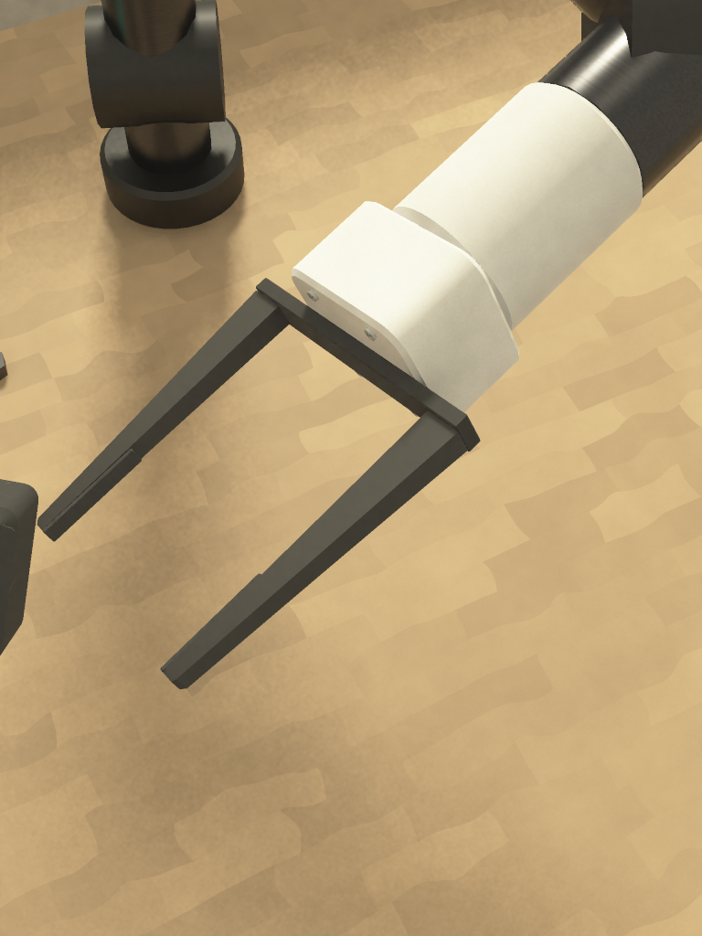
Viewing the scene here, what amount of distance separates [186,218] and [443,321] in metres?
0.487

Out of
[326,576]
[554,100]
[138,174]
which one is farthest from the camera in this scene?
[138,174]

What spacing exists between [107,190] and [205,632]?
1.823ft

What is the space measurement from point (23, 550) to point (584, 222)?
0.723 feet

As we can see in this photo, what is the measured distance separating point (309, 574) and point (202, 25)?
494 millimetres

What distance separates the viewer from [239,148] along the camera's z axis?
87.5cm

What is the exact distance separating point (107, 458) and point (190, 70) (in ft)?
1.313

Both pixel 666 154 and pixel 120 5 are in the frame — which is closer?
pixel 666 154

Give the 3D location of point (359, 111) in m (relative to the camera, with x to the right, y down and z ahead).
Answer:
(0.007, -0.268, 0.944)

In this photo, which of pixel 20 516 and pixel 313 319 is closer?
pixel 20 516

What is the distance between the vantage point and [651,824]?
25.60 inches

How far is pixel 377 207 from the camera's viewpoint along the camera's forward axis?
17.59 inches

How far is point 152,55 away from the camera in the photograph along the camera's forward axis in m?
0.778

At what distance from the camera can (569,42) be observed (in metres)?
0.987

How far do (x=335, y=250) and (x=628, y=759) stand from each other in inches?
14.11

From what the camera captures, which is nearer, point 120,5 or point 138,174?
point 120,5

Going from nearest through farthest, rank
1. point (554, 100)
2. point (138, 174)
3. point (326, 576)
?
1. point (554, 100)
2. point (326, 576)
3. point (138, 174)

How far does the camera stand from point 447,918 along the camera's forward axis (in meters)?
0.624

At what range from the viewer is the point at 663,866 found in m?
0.638

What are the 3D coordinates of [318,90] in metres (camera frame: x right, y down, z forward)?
(-0.025, -0.286, 0.956)

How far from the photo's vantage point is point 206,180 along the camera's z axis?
854 mm

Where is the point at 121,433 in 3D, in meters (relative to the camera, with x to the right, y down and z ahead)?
(-0.086, -0.013, 0.470)

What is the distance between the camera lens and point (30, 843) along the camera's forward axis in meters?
0.644
